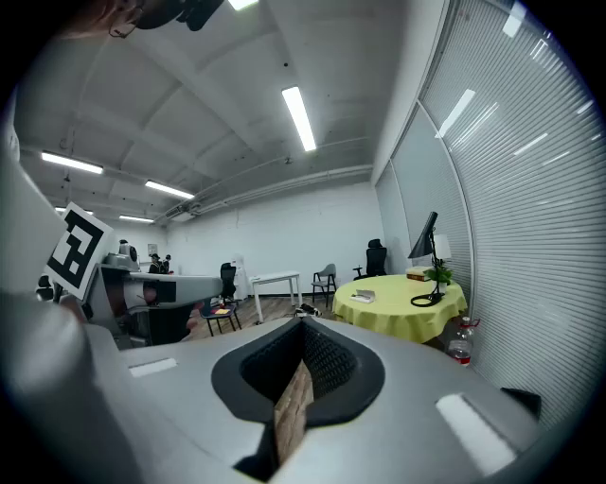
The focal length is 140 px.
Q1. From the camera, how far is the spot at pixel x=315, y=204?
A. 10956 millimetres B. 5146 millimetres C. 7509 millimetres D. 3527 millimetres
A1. D.

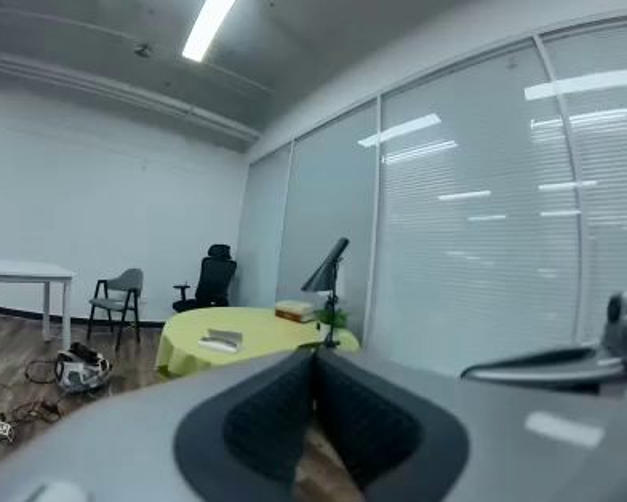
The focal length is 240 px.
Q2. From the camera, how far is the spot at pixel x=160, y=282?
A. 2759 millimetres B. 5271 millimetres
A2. A.

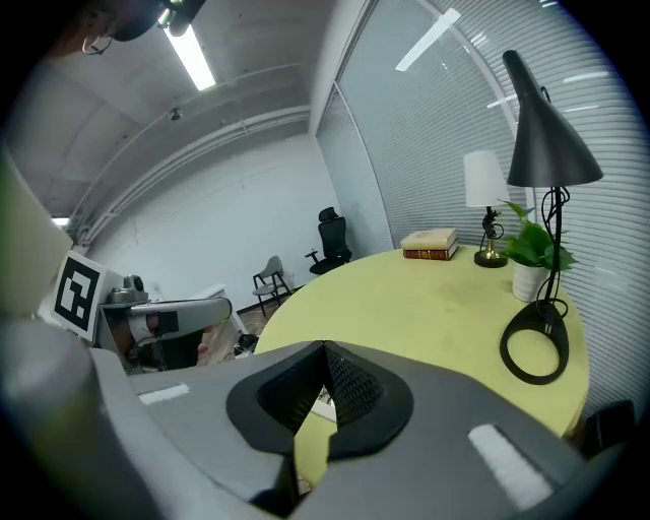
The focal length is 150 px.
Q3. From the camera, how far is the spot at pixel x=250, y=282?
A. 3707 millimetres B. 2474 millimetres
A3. B.

